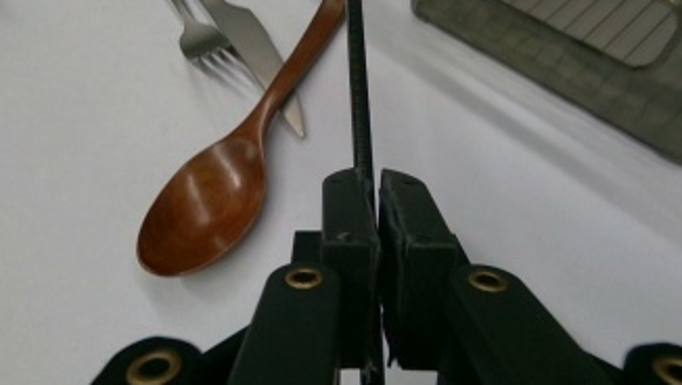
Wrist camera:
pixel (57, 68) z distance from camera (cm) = 24.3
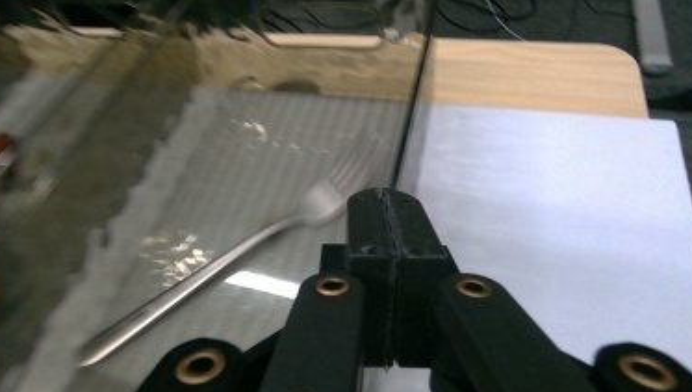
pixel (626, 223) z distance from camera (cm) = 21.0
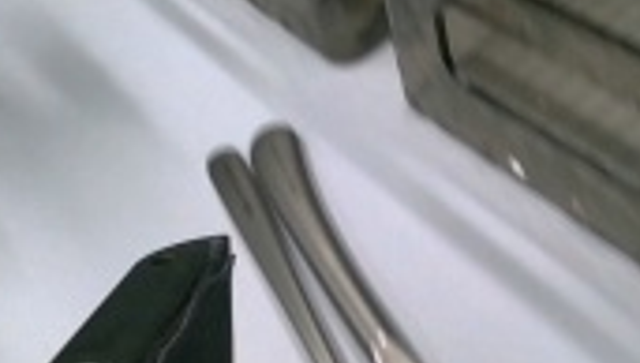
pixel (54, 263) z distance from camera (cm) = 28.4
